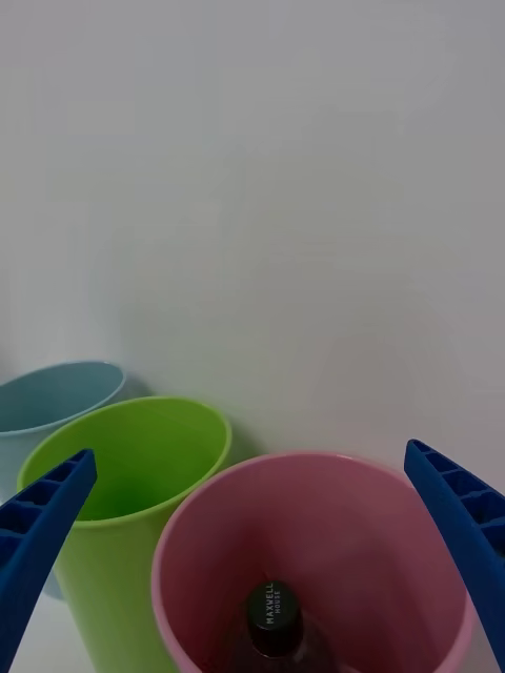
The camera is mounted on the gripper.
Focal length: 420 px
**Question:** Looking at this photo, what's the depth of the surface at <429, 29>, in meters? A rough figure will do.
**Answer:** It's 0.19 m away.

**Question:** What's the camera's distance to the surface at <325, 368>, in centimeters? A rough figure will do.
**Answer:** About 30 cm from the camera.

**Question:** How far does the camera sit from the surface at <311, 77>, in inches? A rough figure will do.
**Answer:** Around 9 in.

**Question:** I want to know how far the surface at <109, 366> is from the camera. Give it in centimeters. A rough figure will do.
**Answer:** That's 50 cm.

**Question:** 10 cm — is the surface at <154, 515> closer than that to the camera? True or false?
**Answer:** False

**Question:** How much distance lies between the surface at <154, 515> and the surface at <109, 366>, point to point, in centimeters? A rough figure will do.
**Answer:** My estimate is 27 cm.

